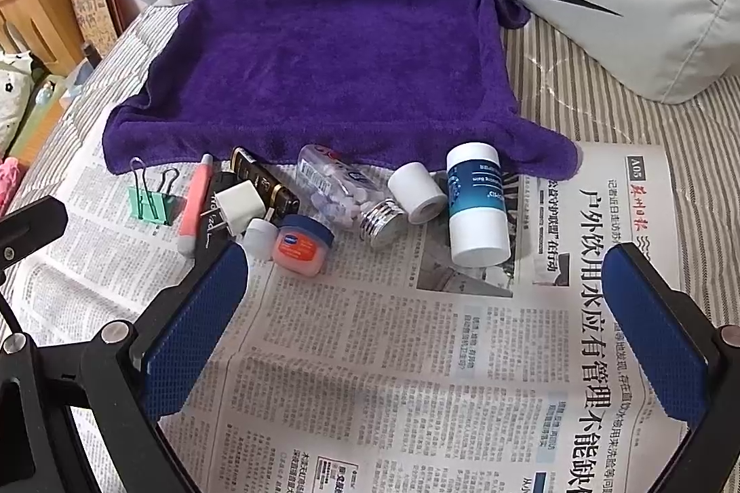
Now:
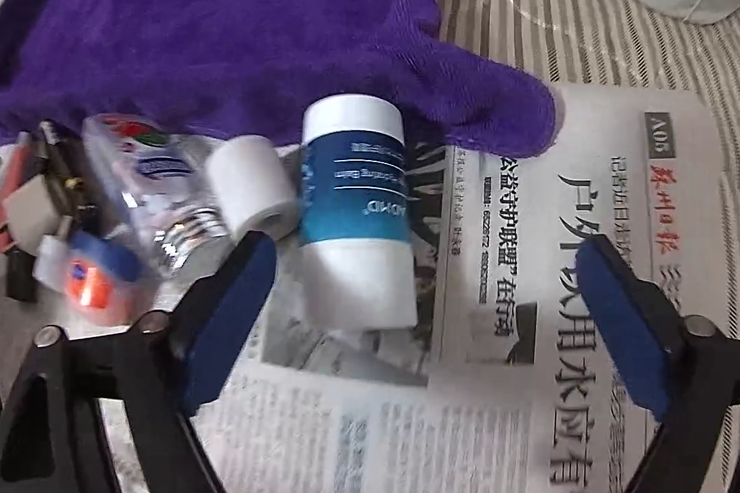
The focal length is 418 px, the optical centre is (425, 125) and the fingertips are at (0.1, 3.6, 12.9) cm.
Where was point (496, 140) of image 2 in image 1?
[545, 171]
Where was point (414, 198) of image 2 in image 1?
[506, 198]
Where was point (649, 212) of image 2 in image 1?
[630, 209]
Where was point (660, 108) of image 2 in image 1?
[637, 154]
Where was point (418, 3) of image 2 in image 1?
[506, 97]
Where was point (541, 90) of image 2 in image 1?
[570, 145]
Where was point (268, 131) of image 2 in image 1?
[419, 163]
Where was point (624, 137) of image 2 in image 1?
[616, 169]
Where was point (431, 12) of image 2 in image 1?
[513, 102]
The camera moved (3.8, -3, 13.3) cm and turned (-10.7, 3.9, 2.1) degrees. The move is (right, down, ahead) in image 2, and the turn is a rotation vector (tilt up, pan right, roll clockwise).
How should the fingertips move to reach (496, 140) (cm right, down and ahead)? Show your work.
Match in image 1: (545, 171)
Lens distortion: small
Without the rotation = (545, 171) rotated by (10.7, -3.9, -2.1) degrees = (515, 89)
Shift in y = 89 − 140 = -51 px
Pixels from centre = 89 − 125 = -36 px
Depth = (focal length × move down − pixels from centre × move ahead) / shift = (418 × (-3) − (-36) × 13.3) / (-51) = (-1254 − (-478.8)) / (-51) = -775.2 / (-51) = 15.2 cm
Right of the camera = (x − centre x) × depth / focal length = (496 − 425) × 15.2 / 418 = 2.6 cm
Down from the camera = (y − centre y) × depth / focal length = (140 − 125) × 15.2 / 418 = 0.5 cm
From the fingertips = (right, down, depth) − fingertips = (2.6, 0.5, 15.2) − (0.1, 3.6, 12.9) = (2.5, -3.1, 2.3) cm
Between the fingers? no
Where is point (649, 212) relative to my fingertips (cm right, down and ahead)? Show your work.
Match in image 1: (630, 209)
Lens distortion: large, but it mostly cancels out here
Without the rotation = (630, 209) rotated by (10.7, -3.9, -2.1) degrees = (594, 122)
Shift in y = 122 − 212 = -90 px
Pixels from centre = 122 − 125 = -3 px
Depth = (focal length × move down − pixels from centre × move ahead) / shift = (418 × (-3) − (-3) × 13.3) / (-90) = (-1254 − (-39.9)) / (-90) = -1214.1 / (-90) = 13.5 cm
Right of the camera ≈ 8.2 cm
Down from the camera ≈ 3.2 cm
From the fingertips = (right, down, depth) − fingertips = (8.2, 3.2, 13.5) − (0.1, 3.6, 12.9) = (8.1, -0.4, 0.6) cm
Between the fingers? no
